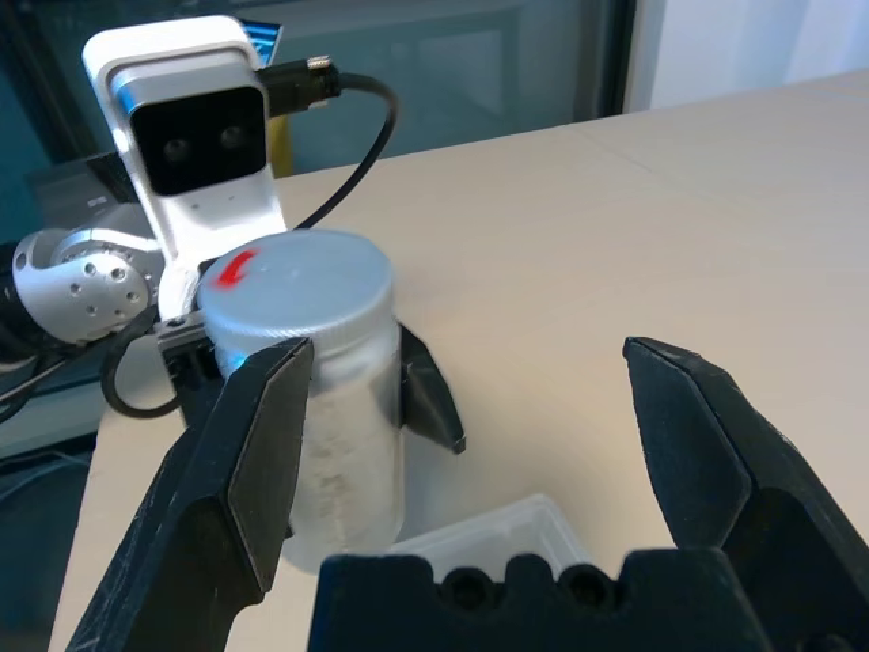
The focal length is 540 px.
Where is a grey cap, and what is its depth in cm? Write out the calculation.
Pixel: (318, 284)
Edge pixels: (198, 293), (391, 293)
Size in the image = 391 - 198 = 193 px
Physical size ≈ 5.4 cm
Distance from the camera = focal length × physical size / size in the image = 540 × 5.4 / 193 = 15.1 cm
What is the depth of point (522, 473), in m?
0.32
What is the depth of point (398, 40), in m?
1.31
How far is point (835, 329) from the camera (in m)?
0.39
